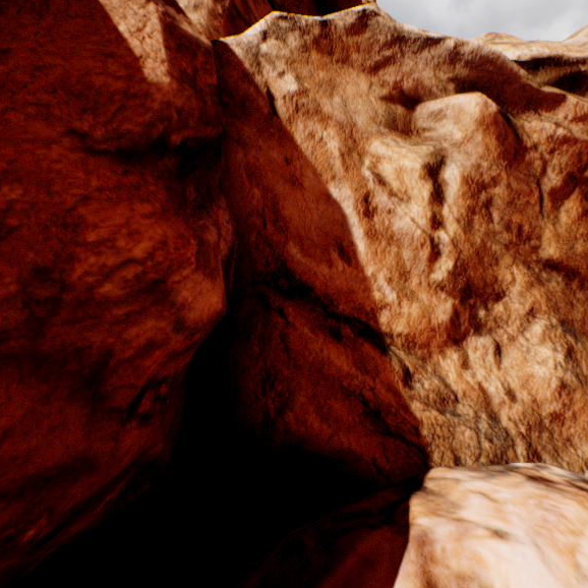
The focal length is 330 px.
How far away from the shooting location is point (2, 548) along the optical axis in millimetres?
2561

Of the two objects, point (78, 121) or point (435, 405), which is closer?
point (78, 121)

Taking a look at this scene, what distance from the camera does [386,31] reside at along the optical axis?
657cm

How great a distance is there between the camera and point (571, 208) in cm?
674

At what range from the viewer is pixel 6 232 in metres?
2.20

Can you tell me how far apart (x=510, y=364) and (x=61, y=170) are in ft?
24.4

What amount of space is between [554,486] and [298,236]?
594cm

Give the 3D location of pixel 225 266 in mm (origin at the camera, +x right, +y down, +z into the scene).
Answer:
(-838, -341, 4053)

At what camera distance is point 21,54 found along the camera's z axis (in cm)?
259

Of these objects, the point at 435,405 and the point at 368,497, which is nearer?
the point at 368,497

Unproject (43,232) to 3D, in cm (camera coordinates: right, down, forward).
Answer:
(-171, -42, 229)

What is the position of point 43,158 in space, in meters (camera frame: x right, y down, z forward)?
(-1.80, -0.97, 2.42)

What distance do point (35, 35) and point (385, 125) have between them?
225 inches

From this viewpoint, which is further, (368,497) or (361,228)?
(361,228)

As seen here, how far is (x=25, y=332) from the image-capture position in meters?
2.26

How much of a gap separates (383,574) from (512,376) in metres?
4.59

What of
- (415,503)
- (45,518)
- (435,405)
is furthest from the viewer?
(435,405)

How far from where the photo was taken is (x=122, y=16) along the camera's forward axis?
3.00 meters

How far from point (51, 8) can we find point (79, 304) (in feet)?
8.25

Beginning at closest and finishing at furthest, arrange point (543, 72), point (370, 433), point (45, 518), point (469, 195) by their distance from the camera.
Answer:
point (45, 518), point (370, 433), point (469, 195), point (543, 72)

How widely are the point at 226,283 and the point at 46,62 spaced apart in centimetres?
242

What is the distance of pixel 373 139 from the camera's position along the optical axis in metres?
6.42

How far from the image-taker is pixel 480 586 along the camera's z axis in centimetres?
315
